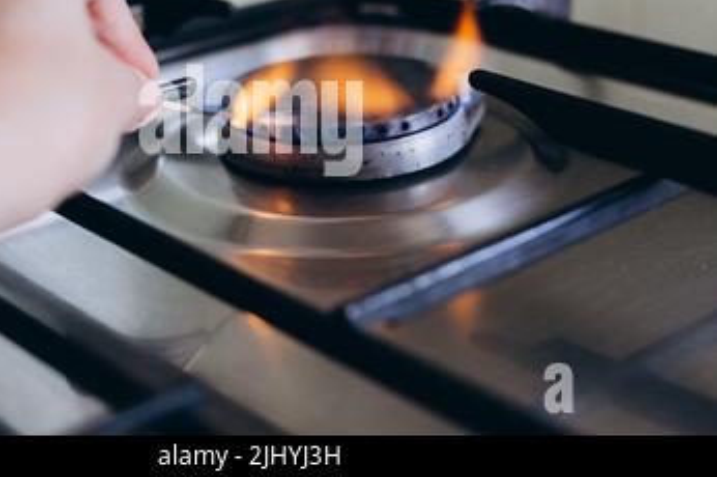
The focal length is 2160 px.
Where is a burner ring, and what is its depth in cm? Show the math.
Pixel: (378, 133)
Endpoints: (224, 158), (483, 110)
Apparent size = √((483 - 224)² + (158 - 110)²) = 263 px
Physical size ≈ 9.0 cm
Depth = focal length · physical size / apparent size = 2160 · 9.0 / 263 = 73.9 cm
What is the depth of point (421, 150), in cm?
73.9
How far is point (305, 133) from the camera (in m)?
0.736
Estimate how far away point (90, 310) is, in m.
0.683
